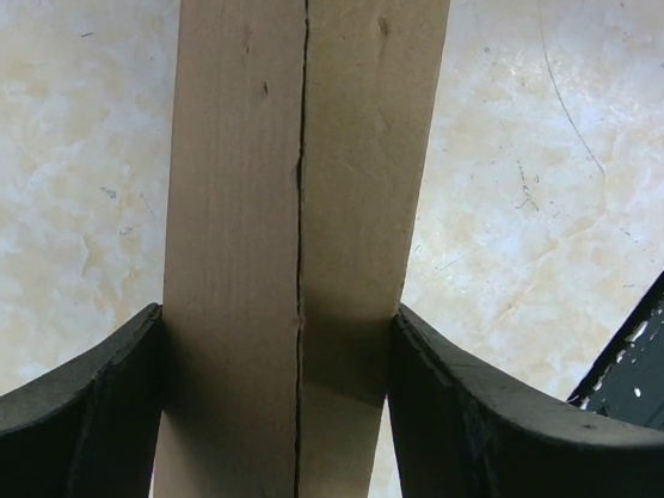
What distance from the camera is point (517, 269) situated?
12.53 inches

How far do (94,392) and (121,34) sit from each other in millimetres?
261

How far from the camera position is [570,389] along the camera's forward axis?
336 millimetres

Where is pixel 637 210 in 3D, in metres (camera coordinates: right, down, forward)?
(0.173, -0.022, 0.313)

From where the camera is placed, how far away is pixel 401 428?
127 millimetres

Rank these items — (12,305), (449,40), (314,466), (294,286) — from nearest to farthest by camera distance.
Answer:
(294,286) → (314,466) → (449,40) → (12,305)

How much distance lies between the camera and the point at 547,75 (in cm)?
29.6

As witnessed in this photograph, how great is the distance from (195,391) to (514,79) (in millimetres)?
253

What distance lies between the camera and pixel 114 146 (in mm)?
296

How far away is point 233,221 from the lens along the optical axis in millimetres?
110

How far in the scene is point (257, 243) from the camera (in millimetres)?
106

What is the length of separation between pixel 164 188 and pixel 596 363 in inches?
11.19

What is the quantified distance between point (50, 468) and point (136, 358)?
4.1 cm

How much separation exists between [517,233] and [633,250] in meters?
0.067

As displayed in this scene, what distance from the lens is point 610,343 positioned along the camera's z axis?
33.0 centimetres

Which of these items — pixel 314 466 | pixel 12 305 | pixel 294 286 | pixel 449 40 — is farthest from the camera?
pixel 12 305

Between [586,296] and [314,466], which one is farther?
[586,296]

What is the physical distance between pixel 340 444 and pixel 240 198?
70 mm

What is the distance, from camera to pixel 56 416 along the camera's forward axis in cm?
6.9

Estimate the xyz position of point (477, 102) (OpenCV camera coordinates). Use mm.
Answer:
(80, -82, 297)

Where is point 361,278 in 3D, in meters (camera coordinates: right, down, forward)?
(0.006, 0.007, 0.125)

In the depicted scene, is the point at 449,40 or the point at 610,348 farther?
the point at 610,348

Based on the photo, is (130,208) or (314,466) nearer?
(314,466)
